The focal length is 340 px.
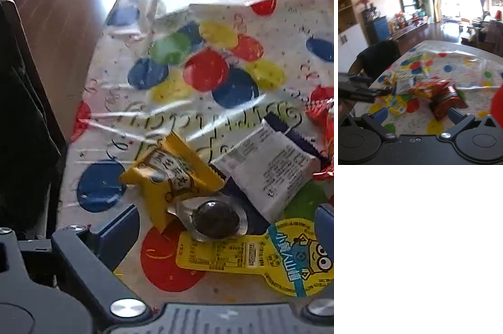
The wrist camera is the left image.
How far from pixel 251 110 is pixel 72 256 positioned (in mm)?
223

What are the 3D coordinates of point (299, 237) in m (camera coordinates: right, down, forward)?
(0.082, 0.047, 0.200)

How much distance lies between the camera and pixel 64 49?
5.704 ft

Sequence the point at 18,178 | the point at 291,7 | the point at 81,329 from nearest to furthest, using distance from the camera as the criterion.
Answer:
the point at 81,329
the point at 291,7
the point at 18,178

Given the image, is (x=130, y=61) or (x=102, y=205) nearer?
(x=102, y=205)

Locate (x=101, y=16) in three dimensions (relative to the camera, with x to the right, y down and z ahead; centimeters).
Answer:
(-43.9, -91.8, 192.9)

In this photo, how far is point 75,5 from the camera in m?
2.049

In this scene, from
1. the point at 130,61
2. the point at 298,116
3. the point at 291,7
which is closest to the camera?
the point at 298,116

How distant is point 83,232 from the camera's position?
105mm

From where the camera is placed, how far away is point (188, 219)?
0.208m

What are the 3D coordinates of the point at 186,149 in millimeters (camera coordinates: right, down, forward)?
(14, -12, 238)

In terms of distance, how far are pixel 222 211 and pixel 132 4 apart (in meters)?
0.322

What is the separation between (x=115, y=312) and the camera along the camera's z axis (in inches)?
2.53

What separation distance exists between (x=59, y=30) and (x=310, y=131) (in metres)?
1.969

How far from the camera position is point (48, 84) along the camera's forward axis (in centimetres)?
157.3

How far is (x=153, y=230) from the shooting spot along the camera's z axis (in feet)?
0.734

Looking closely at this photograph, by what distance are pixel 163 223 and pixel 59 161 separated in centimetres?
43.6

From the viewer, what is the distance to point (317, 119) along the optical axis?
259mm

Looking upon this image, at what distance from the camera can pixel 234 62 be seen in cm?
31.1

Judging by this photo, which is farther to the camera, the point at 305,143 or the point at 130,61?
the point at 130,61

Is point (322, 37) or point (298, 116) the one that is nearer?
point (298, 116)

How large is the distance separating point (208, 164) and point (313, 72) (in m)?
0.157

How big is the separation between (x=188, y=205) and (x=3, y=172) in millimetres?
368
